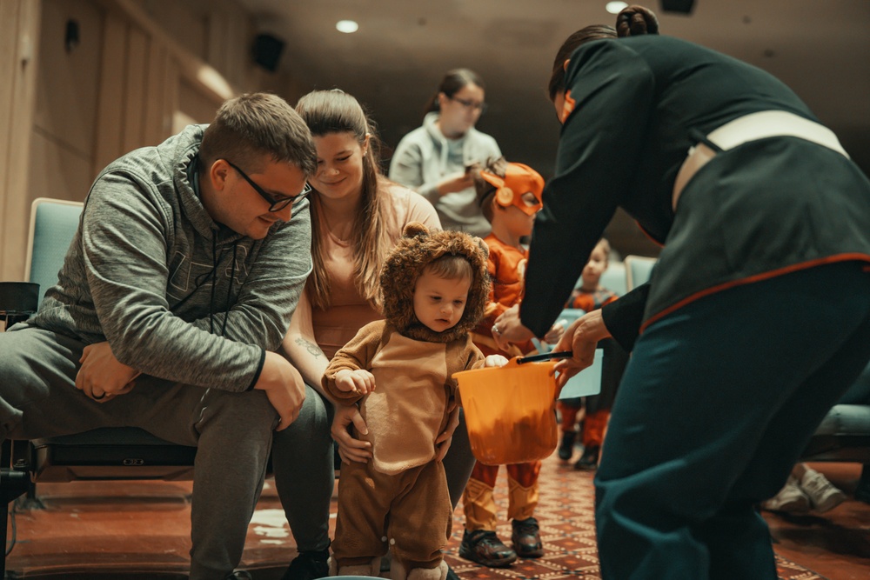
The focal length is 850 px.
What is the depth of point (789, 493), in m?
2.990
